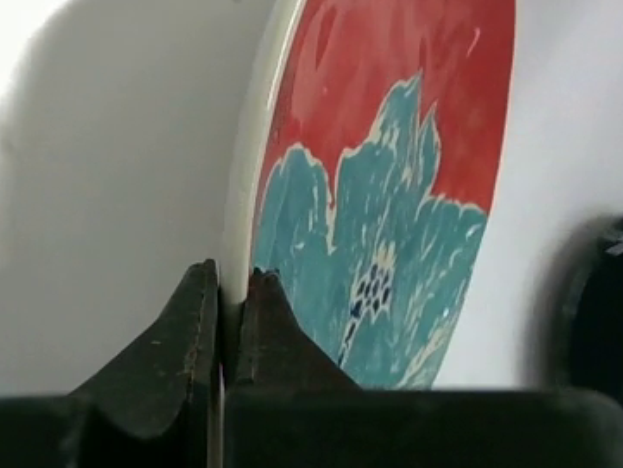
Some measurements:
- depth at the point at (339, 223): 0.20 metres.
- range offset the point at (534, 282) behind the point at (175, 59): 0.13 metres.
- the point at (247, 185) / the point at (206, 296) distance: 0.02 metres.
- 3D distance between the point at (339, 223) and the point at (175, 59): 0.08 metres.
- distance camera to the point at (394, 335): 0.23 metres.
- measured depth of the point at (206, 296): 0.12 metres.
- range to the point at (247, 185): 0.12 metres.
